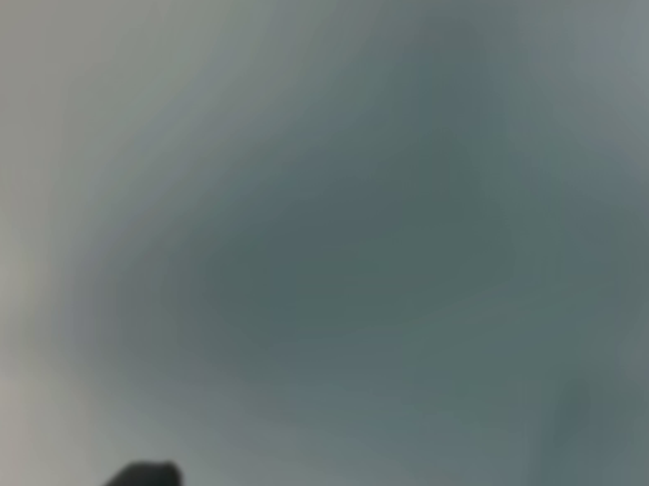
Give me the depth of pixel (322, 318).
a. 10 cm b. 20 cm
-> b. 20 cm
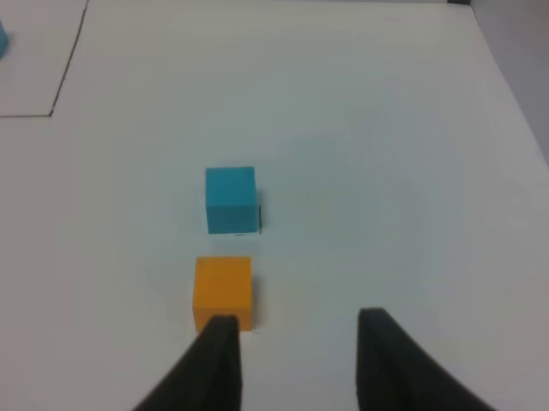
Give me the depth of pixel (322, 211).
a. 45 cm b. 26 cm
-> a. 45 cm
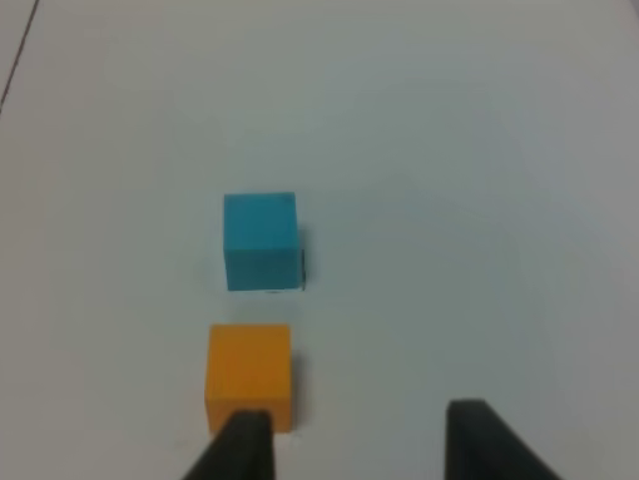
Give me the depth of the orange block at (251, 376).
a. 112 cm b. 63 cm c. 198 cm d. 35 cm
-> d. 35 cm
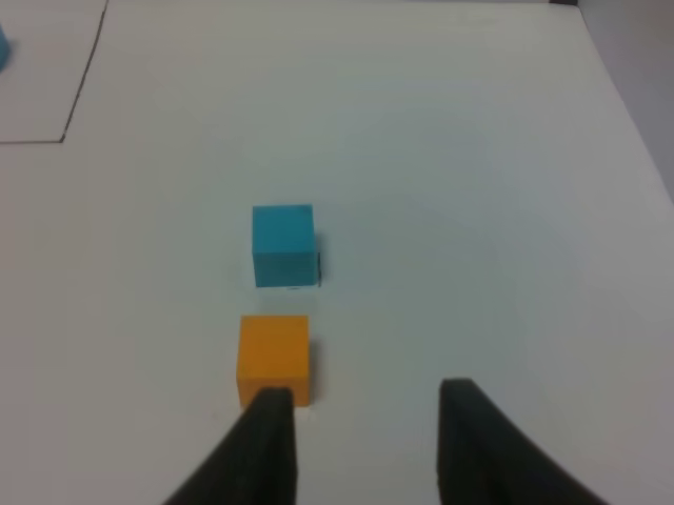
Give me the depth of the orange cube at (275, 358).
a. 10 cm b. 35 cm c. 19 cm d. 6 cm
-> b. 35 cm
